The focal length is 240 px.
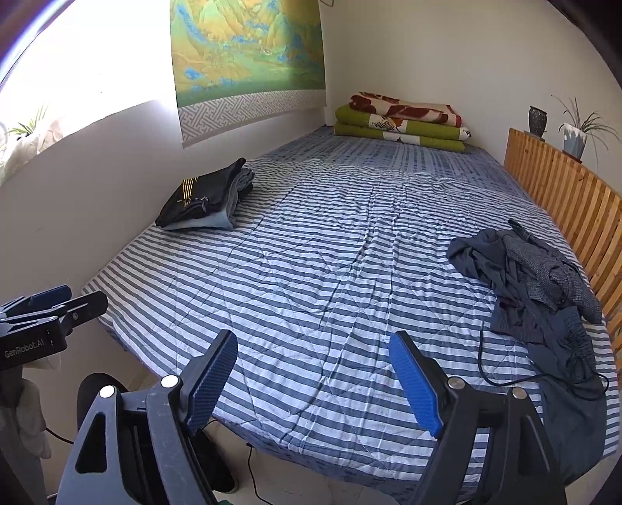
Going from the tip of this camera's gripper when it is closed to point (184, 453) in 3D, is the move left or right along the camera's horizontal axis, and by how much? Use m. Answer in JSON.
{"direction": "left", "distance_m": 0.036}

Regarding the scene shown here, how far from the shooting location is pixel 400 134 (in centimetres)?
124.8

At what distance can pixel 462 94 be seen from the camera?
1164mm

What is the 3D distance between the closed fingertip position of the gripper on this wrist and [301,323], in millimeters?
235

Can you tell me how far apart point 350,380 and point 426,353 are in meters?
0.115

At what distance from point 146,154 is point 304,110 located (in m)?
1.169

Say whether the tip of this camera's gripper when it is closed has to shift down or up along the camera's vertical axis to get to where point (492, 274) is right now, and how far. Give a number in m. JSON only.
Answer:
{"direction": "up", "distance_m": 0.029}

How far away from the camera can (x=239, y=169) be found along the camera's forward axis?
2.150ft

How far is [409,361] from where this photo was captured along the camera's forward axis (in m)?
0.094

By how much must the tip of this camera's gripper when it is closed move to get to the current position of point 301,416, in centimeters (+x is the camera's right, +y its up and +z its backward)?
(-1.4, -14.2, -12.3)

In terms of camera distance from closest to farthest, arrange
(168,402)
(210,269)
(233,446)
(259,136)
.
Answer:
(168,402) → (210,269) → (233,446) → (259,136)

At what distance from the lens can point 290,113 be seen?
4.184ft

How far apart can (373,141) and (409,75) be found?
0.756 meters

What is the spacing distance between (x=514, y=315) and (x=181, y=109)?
41.67 inches

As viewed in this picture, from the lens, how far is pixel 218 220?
56.2cm

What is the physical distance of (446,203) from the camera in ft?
2.033

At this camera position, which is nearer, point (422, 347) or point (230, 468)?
point (422, 347)

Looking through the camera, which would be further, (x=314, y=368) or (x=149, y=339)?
(x=149, y=339)

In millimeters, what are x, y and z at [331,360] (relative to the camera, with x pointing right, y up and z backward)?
(26, -125, -311)

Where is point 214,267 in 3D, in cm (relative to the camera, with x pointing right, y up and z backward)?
(-20.7, 0.5, -48.3)

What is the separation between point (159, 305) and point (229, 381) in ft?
0.785

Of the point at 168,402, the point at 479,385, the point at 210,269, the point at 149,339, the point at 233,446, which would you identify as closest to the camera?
the point at 168,402

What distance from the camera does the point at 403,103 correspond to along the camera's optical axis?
49.84 inches

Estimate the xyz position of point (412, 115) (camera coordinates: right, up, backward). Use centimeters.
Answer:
(61.3, 94.3, -115.1)

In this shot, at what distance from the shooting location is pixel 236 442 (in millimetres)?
573

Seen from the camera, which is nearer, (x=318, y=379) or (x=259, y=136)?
(x=318, y=379)

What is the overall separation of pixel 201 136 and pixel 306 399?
905 mm
